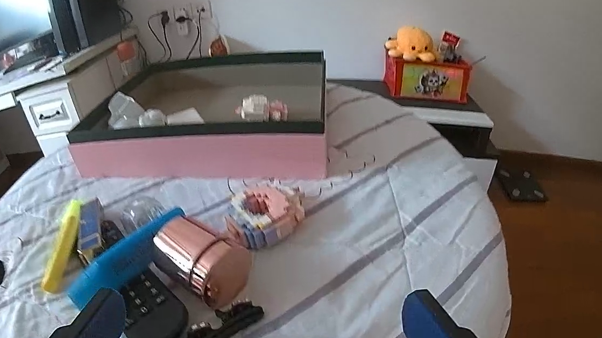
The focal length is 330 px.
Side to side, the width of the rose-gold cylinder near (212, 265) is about 3.7 centimetres.
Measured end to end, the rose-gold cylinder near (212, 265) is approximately 6.6 centimetres.
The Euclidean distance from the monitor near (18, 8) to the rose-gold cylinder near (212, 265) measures 177.9 centimetres.
